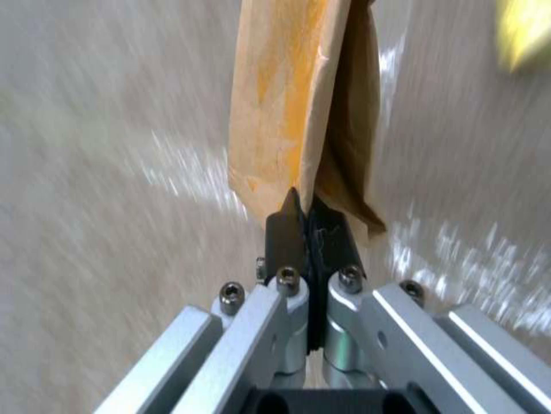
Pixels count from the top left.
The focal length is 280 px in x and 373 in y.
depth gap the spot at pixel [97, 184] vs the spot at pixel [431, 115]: 5.6 in
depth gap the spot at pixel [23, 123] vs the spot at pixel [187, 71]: 4.7 in
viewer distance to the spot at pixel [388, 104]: 10.7 in
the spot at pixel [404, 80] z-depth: 10.7 in
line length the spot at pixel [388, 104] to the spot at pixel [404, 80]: 0.9 in
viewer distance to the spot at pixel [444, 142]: 9.8 in
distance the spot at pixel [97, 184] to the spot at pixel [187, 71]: 7.1 in
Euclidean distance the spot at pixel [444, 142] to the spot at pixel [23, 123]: 25.8 in
